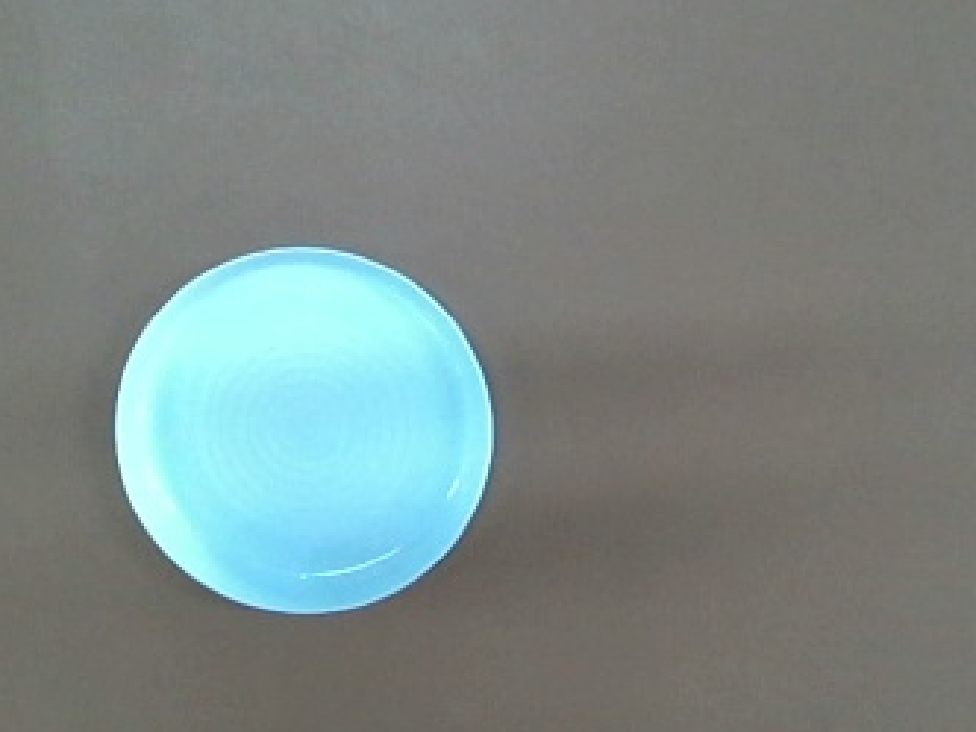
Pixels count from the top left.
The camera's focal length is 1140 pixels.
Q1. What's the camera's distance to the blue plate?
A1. 572 millimetres

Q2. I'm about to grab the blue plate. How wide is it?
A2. 186 millimetres

